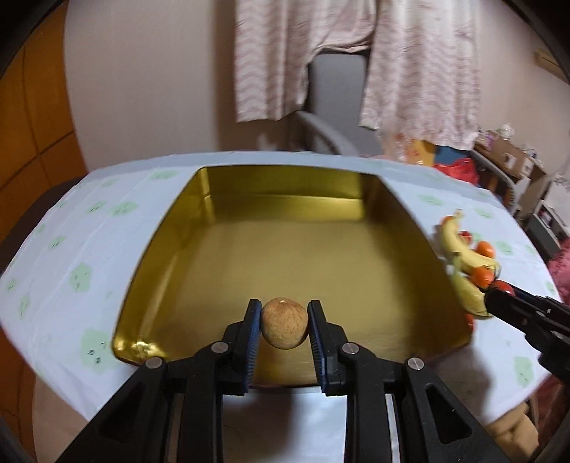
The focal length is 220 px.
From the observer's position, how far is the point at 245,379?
0.218 ft

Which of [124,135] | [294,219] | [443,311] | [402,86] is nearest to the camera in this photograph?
[443,311]

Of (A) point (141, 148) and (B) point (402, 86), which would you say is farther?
(A) point (141, 148)

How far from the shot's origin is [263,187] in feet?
1.071

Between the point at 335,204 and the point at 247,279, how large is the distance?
18.7 centimetres

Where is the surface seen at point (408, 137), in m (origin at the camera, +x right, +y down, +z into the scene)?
(0.472, -0.419, 0.649)

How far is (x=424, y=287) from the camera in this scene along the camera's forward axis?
0.196 m

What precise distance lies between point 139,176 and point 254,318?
1.575 ft

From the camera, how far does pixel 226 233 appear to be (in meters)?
0.268

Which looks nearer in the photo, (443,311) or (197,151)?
(443,311)

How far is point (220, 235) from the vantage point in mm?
264

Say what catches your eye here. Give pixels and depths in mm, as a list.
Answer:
- empty gold tin [285,185]: 326 mm
- small brown round fruit [284,328]: 102 mm
- grey chair [335,107]: 833 mm

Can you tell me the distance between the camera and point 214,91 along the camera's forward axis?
0.913 meters

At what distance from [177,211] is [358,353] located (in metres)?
0.237

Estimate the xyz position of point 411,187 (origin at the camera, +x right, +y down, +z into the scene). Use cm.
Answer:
(27.4, -13.1, 39.5)

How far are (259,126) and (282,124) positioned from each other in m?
0.136

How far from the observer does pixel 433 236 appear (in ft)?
0.938

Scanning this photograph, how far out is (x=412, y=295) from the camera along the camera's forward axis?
210 mm
